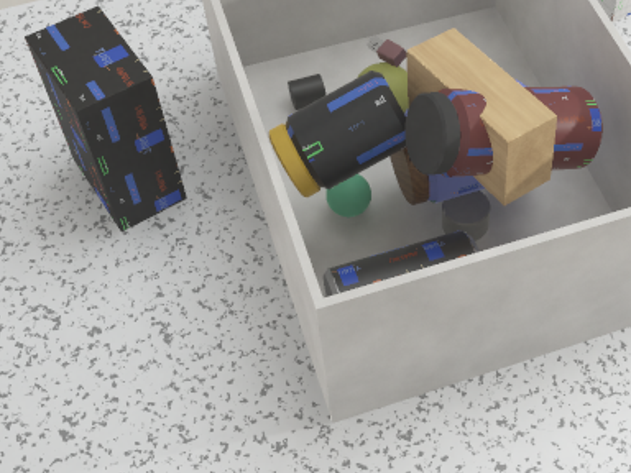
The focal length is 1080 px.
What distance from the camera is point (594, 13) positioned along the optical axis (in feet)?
2.813

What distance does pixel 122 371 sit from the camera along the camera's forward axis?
89.2 cm

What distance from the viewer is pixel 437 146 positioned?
0.774 meters

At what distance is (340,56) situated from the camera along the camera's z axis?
42.25 inches

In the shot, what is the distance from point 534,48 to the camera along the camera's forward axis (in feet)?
3.341

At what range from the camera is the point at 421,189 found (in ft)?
2.889

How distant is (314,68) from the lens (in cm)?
106.6

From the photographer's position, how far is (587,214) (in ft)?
3.084

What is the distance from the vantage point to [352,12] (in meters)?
1.054
